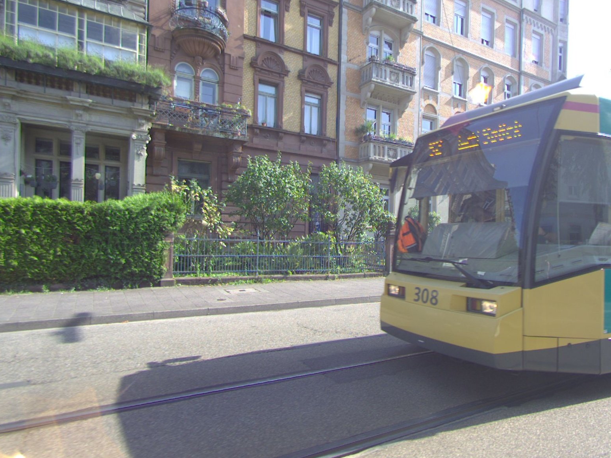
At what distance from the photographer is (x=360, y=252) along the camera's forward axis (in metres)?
14.6

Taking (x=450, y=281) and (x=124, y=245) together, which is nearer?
(x=450, y=281)

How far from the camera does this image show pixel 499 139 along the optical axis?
491cm

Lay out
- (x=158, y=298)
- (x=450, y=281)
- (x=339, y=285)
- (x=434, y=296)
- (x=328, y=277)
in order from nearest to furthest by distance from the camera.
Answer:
(x=450, y=281) < (x=434, y=296) < (x=158, y=298) < (x=339, y=285) < (x=328, y=277)

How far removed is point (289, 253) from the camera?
11621 millimetres

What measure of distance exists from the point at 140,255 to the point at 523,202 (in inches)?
321

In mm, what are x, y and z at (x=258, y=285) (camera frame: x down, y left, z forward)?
(1446, 1236, 10339)

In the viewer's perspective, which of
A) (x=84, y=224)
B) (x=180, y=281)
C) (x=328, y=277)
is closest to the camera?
(x=84, y=224)

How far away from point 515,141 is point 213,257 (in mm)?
9485

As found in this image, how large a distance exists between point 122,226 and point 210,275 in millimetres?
2454

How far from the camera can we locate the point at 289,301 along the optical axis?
859 cm

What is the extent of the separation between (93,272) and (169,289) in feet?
5.73

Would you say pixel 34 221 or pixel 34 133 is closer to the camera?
pixel 34 221

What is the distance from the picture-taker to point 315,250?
41.4 feet

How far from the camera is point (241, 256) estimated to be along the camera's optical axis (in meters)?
12.0

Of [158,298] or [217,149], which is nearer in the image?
[158,298]

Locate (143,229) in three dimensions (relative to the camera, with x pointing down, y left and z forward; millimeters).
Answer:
(20, 3892, 9423)

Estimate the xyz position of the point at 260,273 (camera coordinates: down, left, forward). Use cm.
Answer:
(123, 129, 1118)

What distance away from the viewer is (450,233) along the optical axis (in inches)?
207

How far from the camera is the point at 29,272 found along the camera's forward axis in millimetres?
8438

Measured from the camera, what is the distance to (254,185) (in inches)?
491

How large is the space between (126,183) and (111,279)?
619 centimetres

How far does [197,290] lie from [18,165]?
839cm
